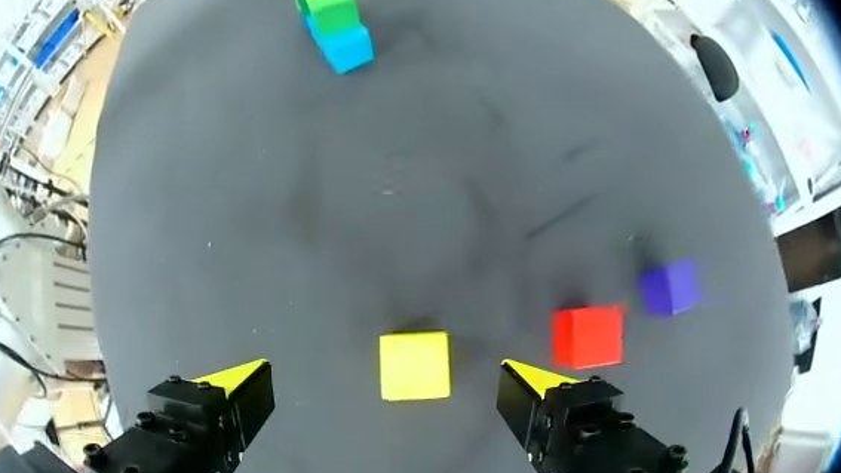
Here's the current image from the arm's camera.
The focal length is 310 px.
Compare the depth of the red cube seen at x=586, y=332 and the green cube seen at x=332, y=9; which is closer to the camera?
That would be the red cube.
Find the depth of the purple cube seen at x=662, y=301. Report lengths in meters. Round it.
Approximately 0.14 meters.
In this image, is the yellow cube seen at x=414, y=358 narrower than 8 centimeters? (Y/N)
Y
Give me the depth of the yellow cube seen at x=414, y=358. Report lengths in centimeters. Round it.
About 14 centimeters.
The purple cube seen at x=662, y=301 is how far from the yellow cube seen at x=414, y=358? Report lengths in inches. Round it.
roughly 6 inches
